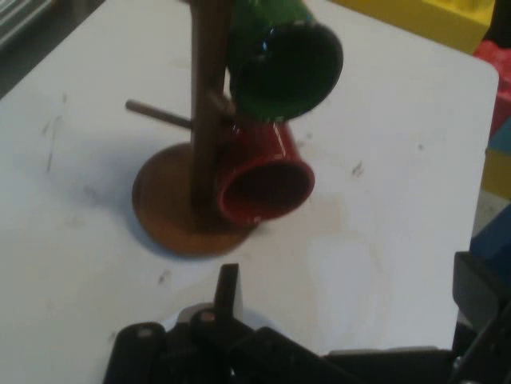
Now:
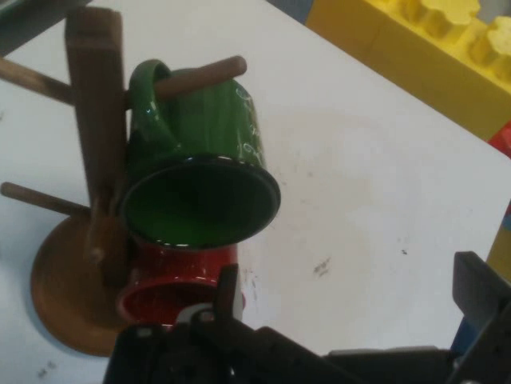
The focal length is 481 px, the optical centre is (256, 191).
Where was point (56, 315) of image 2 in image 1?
[160, 232]
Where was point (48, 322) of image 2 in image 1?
[155, 238]
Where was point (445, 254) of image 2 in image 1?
[454, 143]
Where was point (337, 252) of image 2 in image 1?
[366, 156]
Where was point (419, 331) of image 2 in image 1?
[447, 203]
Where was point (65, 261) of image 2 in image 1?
[154, 192]
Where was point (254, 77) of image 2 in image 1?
hidden
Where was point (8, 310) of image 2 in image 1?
[118, 238]
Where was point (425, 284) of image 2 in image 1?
[443, 168]
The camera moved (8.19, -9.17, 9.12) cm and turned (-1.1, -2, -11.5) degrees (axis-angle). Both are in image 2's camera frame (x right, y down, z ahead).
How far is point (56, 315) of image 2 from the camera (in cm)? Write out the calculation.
Same point in image 1: (160, 232)
Lens distortion: small
With the camera's turn undone = (160, 232) rotated by (1.1, 2, 11.5) degrees = (172, 204)
Shift in x = 172 - 56 = 116 px
Pixels from centre = 172 - 256 = -84 px
Depth = (focal length · move right - pixels from centre · move ahead) / shift = (481 · 8.19 - (-84) · 9.12) / 116 = (3939.39 - (-766.08)) / 116 = 4705.47 / 116 = 40.6 cm
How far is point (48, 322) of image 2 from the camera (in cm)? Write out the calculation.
Same point in image 1: (155, 238)
Lens distortion: small
With the camera's turn undone = (155, 238) rotated by (1.1, 2, 11.5) degrees = (166, 209)
Shift in x = 166 - 48 = 118 px
Pixels from centre = 166 - 256 = -90 px
Depth = (focal length · move right - pixels from centre · move ahead) / shift = (481 · 8.19 - (-90) · 9.12) / 118 = (3939.39 - (-820.8)) / 118 = 4760.19 / 118 = 40.3 cm
